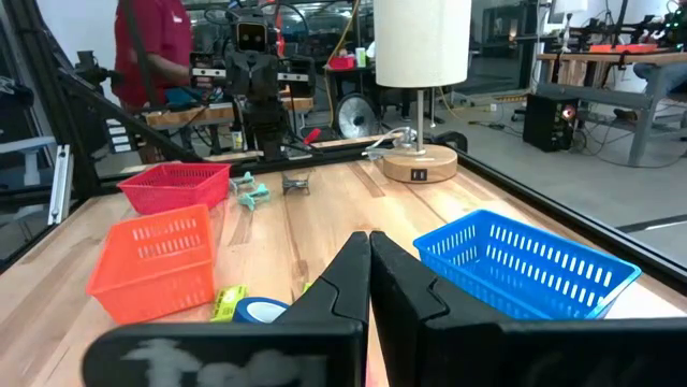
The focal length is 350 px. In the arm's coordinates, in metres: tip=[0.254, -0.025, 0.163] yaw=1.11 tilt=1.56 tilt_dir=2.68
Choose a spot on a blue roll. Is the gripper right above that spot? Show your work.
Blue roll: pixel (259, 310)
Spot straight below the gripper: below the image
Error right in the image ≈ -0.097 m
Error up in the image ≈ 0.144 m
Image right, in the arm's axes = (cos(yaw), sin(yaw)) = (cos(1.11), sin(1.11)) = (0.445, 0.896)
Image up, in the arm's axes = (-sin(yaw), cos(yaw)) = (-0.896, 0.445)
Move = error right × image right + error up × image up = -0.097 × (0.445, 0.896) + 0.144 × (-0.896, 0.445) = (-0.172, -0.023) m
Target = tip + move = (0.254, -0.025) + (-0.172, -0.023) = (0.082, -0.048) m
Length of the move = √((-0.172)² + (-0.023)²) = 0.174 m
Lined up (within 0.02 m)? 0.174 ≥ 0.02, so no
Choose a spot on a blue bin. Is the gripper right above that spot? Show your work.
Blue bin: pixel (530, 272)
Spot straight below the gripper: below the image
Error right in the image ≈ 0.169 m
Error up in the image ≈ 0.212 m
Image right, in the arm's axes = (cos(yaw), sin(yaw)) = (cos(1.11), sin(1.11)) = (0.445, 0.896)
Image up, in the arm's axes = (-sin(yaw), cos(yaw)) = (-0.896, 0.445)
Move = error right × image right + error up × image up = 0.169 × (0.445, 0.896) + 0.212 × (-0.896, 0.445) = (-0.115, 0.246) m
Target = tip + move = (0.254, -0.025) + (-0.115, 0.246) = (0.139, 0.221) m
Length of the move = √((-0.115)² + 0.246²) = 0.272 m
Lined up (within 0.02 m)? 0.272 ≥ 0.02, so no
